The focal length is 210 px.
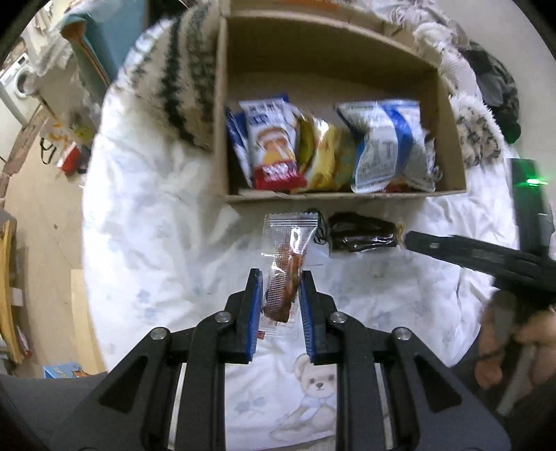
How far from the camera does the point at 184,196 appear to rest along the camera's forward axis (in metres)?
0.219

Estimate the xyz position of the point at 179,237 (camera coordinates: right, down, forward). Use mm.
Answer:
(-103, 16, 204)

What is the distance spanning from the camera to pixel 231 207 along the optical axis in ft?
0.727

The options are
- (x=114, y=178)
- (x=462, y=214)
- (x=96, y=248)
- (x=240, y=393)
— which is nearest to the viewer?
(x=240, y=393)

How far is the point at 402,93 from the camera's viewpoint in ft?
0.857

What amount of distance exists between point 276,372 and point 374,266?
0.516ft

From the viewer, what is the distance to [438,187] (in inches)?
9.25

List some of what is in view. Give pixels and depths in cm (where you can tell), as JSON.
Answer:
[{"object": "white bed sheet", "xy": [156, 215], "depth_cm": 20.8}, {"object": "cardboard box", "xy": [348, 196]}, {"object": "clear packet", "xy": [288, 264]}]

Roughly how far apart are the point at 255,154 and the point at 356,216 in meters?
0.140

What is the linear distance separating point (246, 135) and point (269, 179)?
0.051 metres

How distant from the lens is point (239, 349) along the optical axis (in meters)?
0.066

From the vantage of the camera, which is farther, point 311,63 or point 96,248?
point 311,63

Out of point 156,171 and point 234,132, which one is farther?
point 156,171

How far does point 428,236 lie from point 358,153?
102 mm

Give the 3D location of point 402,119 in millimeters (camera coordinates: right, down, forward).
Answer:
(117, -98, 162)

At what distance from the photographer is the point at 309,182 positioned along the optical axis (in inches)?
7.52

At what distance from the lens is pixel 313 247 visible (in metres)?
0.224

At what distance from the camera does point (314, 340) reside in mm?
70
